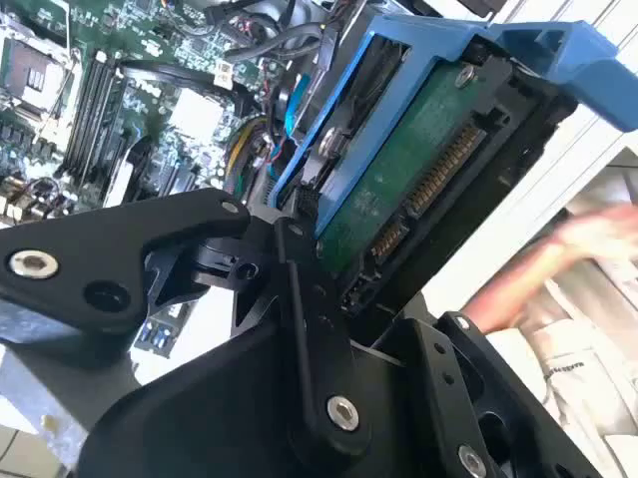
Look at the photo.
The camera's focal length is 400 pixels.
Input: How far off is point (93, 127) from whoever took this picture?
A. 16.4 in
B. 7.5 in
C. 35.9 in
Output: A
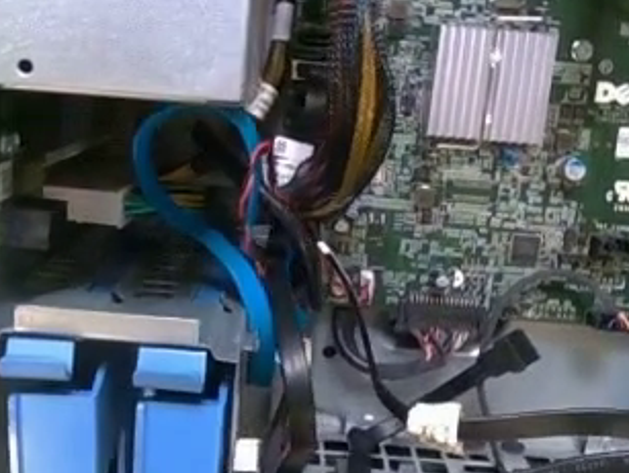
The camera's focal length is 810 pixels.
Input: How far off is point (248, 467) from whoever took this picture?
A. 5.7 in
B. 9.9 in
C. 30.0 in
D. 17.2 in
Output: B
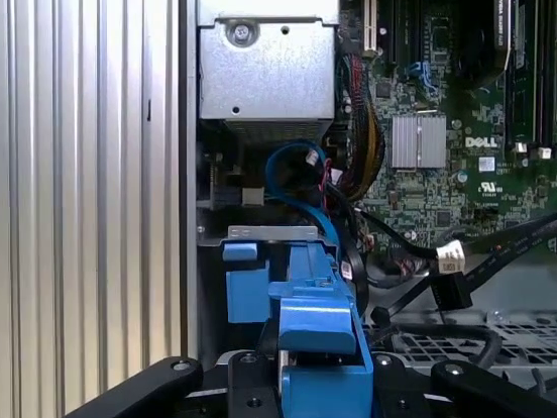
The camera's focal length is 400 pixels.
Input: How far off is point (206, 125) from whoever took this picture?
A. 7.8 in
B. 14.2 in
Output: A
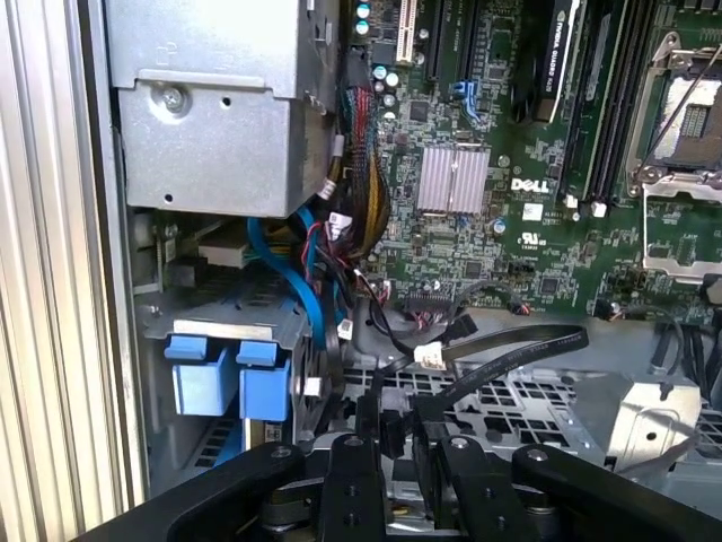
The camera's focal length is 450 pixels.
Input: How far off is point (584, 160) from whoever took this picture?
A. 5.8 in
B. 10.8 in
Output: B
